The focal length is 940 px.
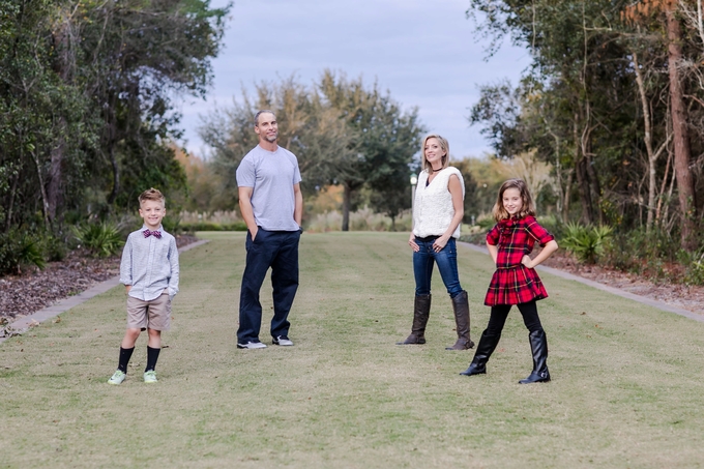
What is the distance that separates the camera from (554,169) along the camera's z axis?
28.5m

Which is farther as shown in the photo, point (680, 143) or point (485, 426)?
point (680, 143)

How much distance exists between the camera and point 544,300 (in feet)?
38.9

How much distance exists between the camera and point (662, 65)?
66.9 feet

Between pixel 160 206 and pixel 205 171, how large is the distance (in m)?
59.9

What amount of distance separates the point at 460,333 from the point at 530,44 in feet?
51.3

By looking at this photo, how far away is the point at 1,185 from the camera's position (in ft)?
45.3

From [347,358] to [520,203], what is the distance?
190 centimetres

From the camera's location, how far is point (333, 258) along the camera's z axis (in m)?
19.9

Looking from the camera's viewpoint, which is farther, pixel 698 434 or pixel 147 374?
pixel 147 374

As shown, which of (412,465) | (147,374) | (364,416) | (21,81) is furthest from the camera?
(21,81)

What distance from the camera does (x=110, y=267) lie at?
17312 millimetres

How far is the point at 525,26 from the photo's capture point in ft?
70.7

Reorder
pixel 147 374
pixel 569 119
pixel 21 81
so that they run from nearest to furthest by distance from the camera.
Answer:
pixel 147 374 → pixel 21 81 → pixel 569 119

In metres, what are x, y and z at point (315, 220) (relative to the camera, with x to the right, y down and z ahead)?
(-1.92, -0.76, 48.78)

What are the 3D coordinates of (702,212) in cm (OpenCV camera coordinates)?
(730, -45, 1947)

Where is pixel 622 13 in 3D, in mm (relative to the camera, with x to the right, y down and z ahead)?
(5170, -4211, 17859)

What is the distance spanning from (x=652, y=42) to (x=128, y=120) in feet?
46.7

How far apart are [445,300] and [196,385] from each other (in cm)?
616

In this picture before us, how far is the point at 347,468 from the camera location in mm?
4242

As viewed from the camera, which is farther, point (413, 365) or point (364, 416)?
point (413, 365)

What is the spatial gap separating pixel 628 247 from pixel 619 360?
1193cm

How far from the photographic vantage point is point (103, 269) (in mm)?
16812
